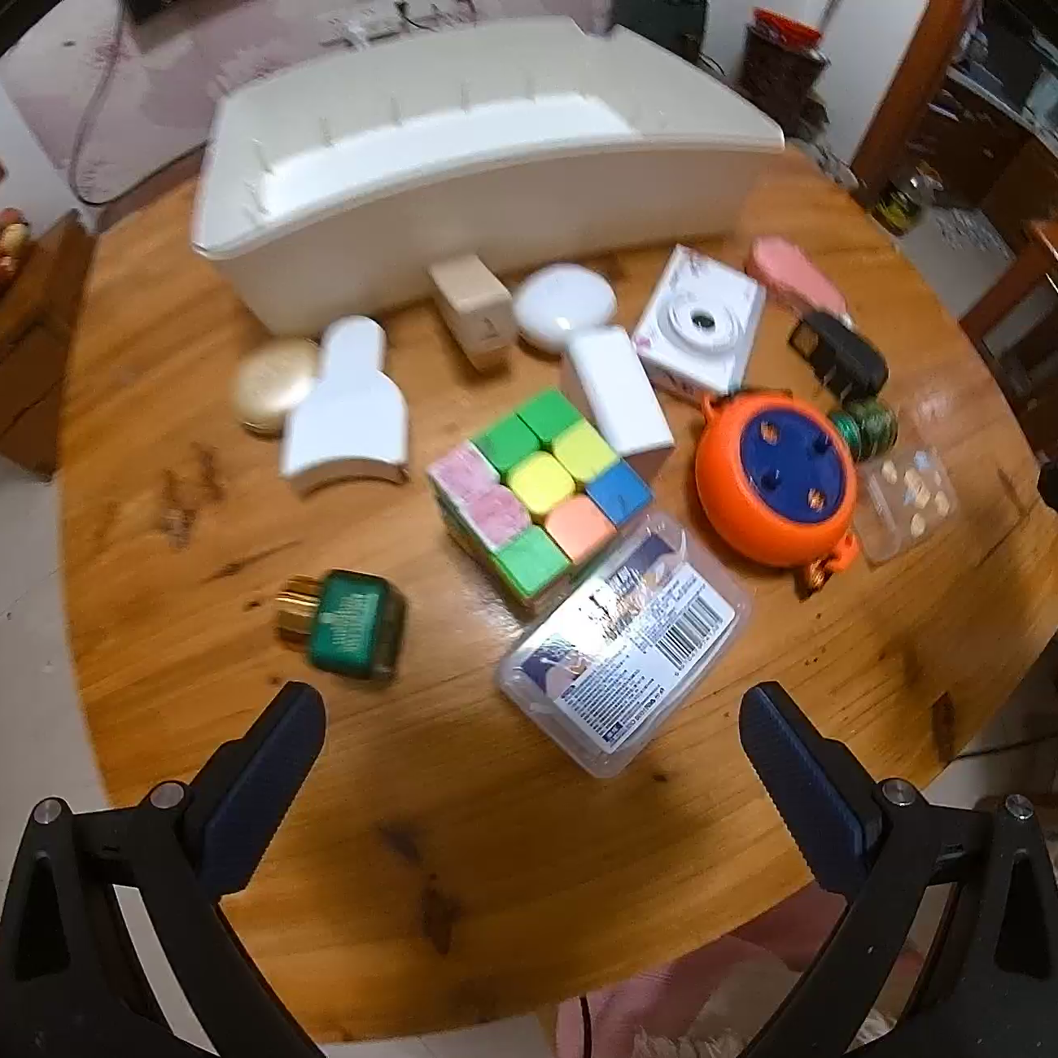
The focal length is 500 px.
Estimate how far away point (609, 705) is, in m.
0.16
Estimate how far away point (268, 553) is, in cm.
20.3
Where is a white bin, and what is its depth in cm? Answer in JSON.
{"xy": [494, 176], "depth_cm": 16.9}
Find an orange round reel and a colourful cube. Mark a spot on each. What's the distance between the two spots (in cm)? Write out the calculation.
Orange round reel: at (775, 477), depth ~ 17.5 cm
Colourful cube: at (539, 497), depth ~ 15.3 cm
Difference across the image ~ 9.3 cm
Depth difference = 17.5 - 15.3 = 2.2 cm
Distance = sqrt(difference across the image**2 + depth difference**2) = sqrt(9.3**2 + 2.2**2) = 9.6 cm
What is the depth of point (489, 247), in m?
0.21
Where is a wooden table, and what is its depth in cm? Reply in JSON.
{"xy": [445, 815], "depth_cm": 17.7}
